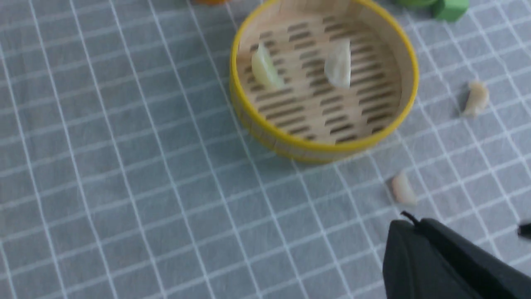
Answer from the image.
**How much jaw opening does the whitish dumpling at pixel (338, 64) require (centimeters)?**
About 3.2 centimeters

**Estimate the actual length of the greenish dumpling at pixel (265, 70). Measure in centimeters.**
About 5.0 centimeters

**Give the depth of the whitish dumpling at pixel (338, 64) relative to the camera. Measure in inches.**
About 17.8 inches

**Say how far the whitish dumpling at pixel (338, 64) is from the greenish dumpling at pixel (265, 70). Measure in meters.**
About 0.089 meters

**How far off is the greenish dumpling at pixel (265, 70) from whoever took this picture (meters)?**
About 0.442 meters

